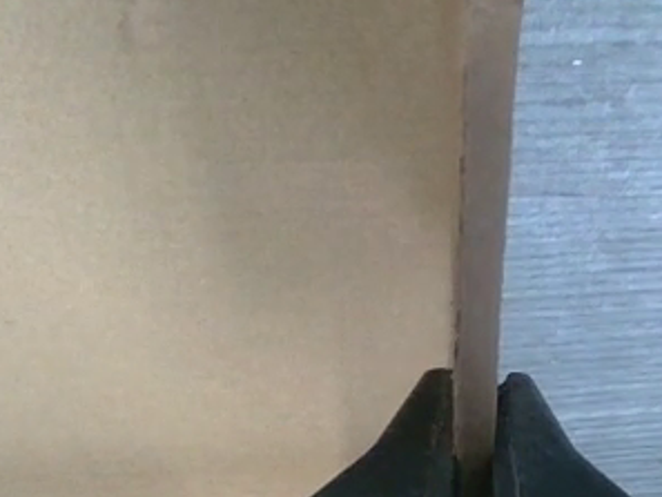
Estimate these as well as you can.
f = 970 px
Distance from camera: which is greater, point (123, 429) or point (353, 101)?
Answer: Point (123, 429)
What's the camera depth reading for point (362, 406)? I need it in centimeters.
Answer: 20.0 cm
depth of point (235, 484)
I need it in centimeters.
Answer: 20.9 cm
how far away is point (123, 429) from point (331, 226)
I need it in centimeters.
Answer: 6.1 cm
